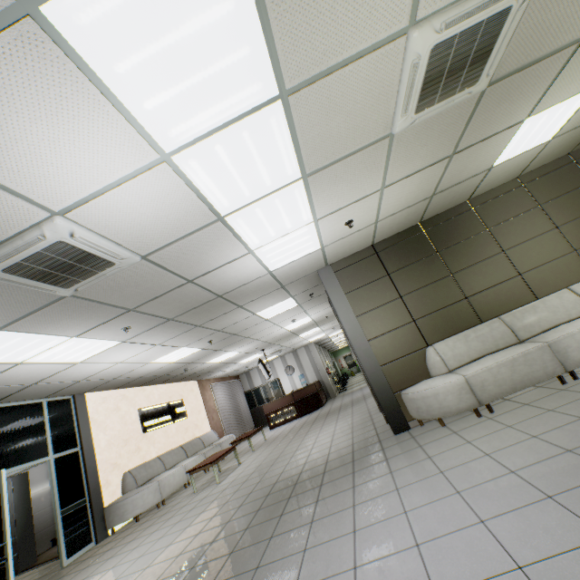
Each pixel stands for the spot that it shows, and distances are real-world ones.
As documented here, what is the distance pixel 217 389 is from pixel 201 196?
13065 mm

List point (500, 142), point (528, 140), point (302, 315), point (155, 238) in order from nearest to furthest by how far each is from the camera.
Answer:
1. point (155, 238)
2. point (500, 142)
3. point (528, 140)
4. point (302, 315)

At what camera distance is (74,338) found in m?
4.43

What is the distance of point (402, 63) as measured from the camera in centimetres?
229

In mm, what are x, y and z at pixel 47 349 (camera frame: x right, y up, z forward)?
(-3709, -908, 4438)

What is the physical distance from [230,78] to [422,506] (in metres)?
3.75

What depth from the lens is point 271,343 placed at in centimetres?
1187

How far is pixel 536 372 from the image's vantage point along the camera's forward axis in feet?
13.3

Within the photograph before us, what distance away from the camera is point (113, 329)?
184 inches

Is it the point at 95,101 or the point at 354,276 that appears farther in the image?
the point at 354,276

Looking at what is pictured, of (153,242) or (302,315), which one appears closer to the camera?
(153,242)

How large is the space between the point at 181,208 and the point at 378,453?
14.3ft

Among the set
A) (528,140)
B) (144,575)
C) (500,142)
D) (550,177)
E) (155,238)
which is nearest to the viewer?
(155,238)

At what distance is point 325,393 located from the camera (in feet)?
54.7

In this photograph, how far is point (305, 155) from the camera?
9.18ft

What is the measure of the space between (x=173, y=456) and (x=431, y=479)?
877 centimetres

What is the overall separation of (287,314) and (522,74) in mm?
6597

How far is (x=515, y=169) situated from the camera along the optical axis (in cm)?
520

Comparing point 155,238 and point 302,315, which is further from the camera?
point 302,315

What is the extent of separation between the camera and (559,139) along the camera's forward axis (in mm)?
4746

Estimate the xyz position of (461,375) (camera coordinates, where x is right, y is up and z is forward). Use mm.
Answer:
(2521, -1257, 4258)

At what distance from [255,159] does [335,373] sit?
918 inches

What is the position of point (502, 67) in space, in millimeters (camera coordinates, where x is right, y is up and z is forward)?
(2022, 2117, 2760)
